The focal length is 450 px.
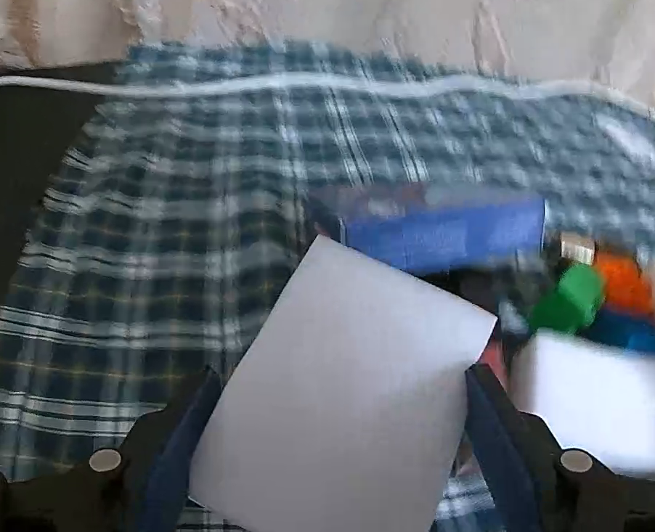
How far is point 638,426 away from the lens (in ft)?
0.449

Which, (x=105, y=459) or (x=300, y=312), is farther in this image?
(x=300, y=312)

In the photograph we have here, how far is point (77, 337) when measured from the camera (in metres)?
0.160

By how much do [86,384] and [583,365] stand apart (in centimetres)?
19.3

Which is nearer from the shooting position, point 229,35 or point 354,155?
point 354,155

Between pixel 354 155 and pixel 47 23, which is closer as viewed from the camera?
pixel 354 155

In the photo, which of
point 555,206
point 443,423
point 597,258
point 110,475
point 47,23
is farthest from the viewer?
point 47,23

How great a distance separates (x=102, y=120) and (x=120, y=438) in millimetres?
219

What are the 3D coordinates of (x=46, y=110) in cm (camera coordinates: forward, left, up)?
(26.7, 20.8, 11.3)

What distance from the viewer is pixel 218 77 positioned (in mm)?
330

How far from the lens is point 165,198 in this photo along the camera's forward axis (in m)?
0.222

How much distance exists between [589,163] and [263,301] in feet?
1.013

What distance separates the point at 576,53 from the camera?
403 mm

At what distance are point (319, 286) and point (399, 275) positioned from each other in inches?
0.95

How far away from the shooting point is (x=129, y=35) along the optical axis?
0.329 metres

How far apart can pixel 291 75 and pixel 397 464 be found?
322 millimetres

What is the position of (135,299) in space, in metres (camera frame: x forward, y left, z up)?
(0.179, 0.082, -0.015)

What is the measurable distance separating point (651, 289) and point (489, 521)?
15.7 cm

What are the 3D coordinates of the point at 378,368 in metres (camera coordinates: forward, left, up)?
(0.114, -0.013, -0.027)

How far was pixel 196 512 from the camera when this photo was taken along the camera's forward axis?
125 millimetres

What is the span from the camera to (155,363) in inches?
6.32

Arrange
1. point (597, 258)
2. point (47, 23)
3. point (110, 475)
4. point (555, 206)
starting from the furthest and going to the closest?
point (47, 23)
point (555, 206)
point (597, 258)
point (110, 475)

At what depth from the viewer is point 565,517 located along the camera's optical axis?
0.198 ft
